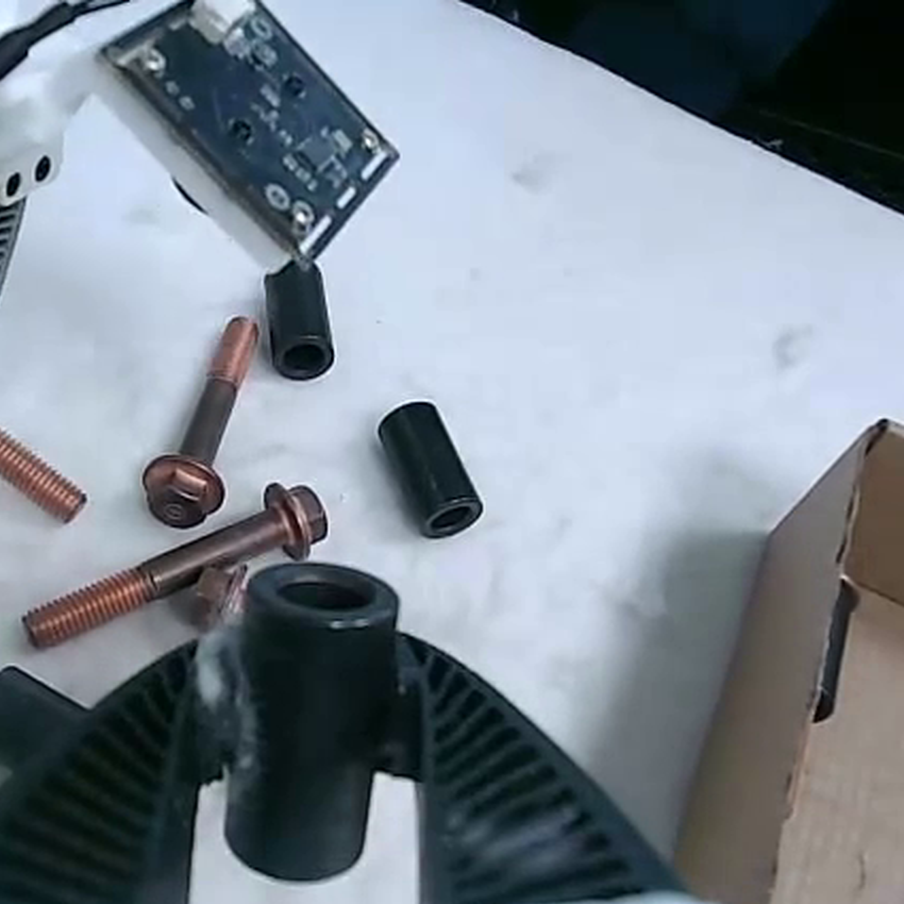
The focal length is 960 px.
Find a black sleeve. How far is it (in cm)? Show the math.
Location: (303, 734)
Endpoints: (202, 717), (387, 726)
Size in pixels = √((387 - 202)² + (726 - 717)²) = 185 px
True size ≈ 2.3 cm
Distance from the camera = focal length × true size / size in pixels = 960 × 2.3 / 185 = 11.9 cm
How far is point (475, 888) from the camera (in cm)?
8.7
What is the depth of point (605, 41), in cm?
60.6
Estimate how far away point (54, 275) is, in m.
0.295
